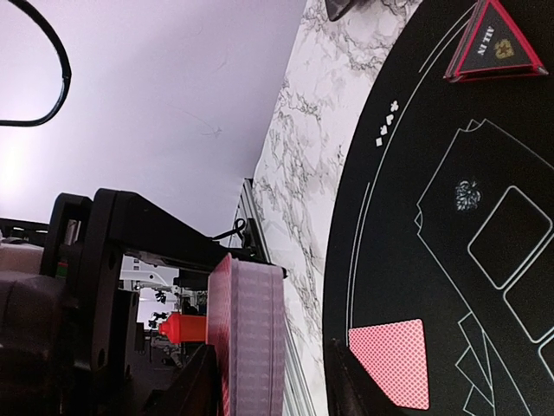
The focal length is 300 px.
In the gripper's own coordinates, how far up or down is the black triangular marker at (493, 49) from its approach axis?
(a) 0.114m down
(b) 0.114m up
b
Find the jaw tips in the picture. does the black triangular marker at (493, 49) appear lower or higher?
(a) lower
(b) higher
b
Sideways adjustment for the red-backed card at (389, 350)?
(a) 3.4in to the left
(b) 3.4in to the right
b
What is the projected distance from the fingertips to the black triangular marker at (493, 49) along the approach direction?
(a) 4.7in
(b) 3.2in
b
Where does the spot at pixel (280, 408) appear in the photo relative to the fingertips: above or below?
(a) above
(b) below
b
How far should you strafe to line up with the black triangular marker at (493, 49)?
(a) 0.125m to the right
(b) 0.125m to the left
a
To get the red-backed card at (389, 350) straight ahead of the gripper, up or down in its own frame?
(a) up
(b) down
b
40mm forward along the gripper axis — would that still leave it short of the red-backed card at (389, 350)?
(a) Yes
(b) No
a
